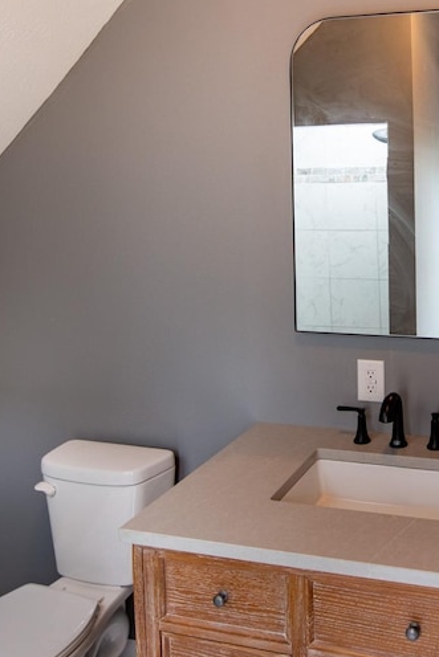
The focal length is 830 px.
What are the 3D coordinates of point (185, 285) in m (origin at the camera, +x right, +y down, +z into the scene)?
(-0.10, -0.13, 2.42)

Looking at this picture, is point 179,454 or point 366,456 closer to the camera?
point 366,456

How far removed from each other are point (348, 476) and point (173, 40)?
1.29m

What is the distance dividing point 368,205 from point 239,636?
106 cm

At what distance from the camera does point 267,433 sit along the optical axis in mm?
2291

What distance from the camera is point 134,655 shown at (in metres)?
2.75

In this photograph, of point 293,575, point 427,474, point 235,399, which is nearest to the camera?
point 293,575

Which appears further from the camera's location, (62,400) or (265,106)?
(62,400)

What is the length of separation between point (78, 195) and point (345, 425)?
3.43 feet

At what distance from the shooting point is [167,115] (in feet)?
7.75

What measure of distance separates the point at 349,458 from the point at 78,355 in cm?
94

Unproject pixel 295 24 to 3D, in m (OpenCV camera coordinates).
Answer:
(0.20, -0.82, 2.16)

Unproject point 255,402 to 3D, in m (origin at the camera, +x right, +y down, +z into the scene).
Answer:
(0.10, 0.20, 2.39)

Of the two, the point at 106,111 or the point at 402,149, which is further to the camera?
the point at 106,111

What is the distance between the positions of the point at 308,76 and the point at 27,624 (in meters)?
1.56

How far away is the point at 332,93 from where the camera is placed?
2.11 metres

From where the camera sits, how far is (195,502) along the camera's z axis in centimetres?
186

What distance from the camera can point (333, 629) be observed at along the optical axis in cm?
163

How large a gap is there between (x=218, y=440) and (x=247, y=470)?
44 cm

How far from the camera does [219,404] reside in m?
2.44

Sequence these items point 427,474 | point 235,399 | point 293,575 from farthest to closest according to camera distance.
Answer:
1. point 235,399
2. point 427,474
3. point 293,575

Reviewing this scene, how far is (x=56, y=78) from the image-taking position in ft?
8.05

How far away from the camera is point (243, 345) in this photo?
238cm
